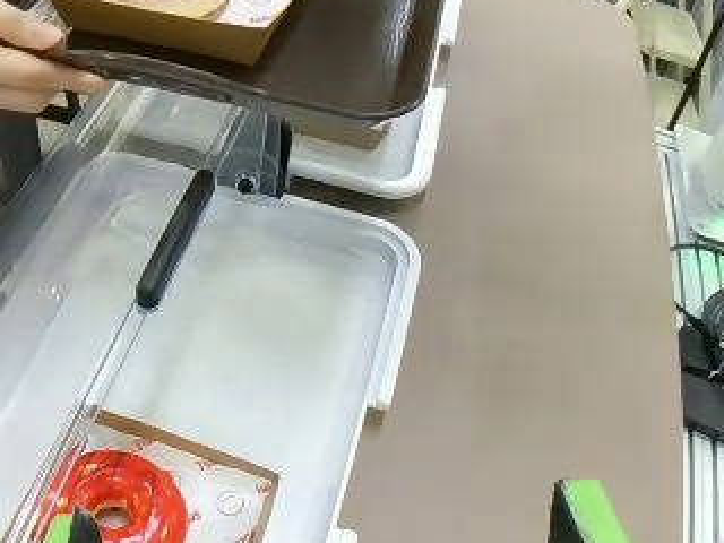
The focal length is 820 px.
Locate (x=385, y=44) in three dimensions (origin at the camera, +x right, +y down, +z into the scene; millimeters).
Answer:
(17, -146, 516)

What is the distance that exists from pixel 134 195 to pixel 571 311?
15.38 inches

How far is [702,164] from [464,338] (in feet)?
2.020

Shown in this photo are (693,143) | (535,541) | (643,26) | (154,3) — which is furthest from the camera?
(643,26)

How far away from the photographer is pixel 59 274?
61.2cm

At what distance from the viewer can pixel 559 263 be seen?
734 millimetres

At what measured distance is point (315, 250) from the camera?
0.678 m

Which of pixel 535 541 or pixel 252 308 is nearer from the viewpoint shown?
pixel 535 541

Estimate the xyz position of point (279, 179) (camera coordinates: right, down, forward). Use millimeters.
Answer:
(-67, -75, 666)

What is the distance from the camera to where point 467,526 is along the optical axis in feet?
1.787

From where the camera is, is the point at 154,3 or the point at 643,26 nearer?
the point at 154,3

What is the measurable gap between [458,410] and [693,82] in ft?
5.865

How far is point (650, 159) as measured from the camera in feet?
2.867

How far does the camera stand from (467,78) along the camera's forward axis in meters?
0.907

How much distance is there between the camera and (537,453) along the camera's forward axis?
0.595 metres

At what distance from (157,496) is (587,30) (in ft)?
2.771

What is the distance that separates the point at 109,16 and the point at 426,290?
13.68 inches

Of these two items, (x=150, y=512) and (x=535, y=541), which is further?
(x=535, y=541)

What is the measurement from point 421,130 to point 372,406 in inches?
12.11

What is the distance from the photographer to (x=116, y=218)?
66.2cm

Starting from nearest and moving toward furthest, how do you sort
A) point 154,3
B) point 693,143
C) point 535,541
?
point 154,3 < point 535,541 < point 693,143

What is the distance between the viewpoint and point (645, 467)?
1.980 feet

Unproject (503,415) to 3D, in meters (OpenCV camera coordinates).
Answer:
(0.109, 0.109, 0.614)
